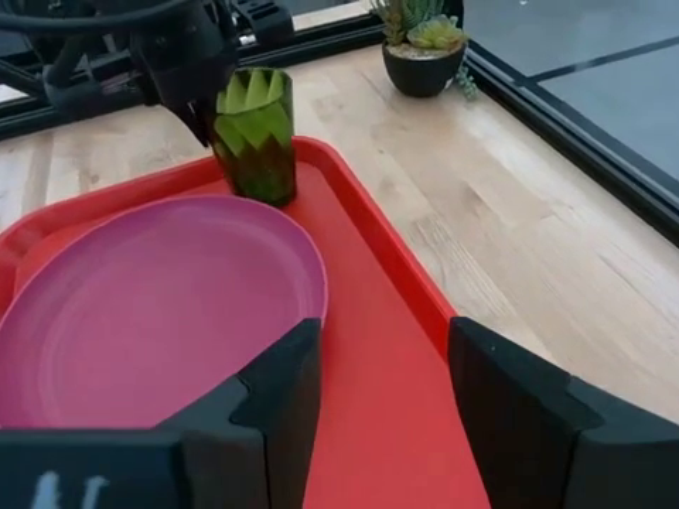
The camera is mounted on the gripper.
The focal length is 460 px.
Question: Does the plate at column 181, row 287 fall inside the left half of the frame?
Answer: yes

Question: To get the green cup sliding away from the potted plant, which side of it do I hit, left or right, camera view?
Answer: right

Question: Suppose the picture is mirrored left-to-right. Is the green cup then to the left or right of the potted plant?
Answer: right

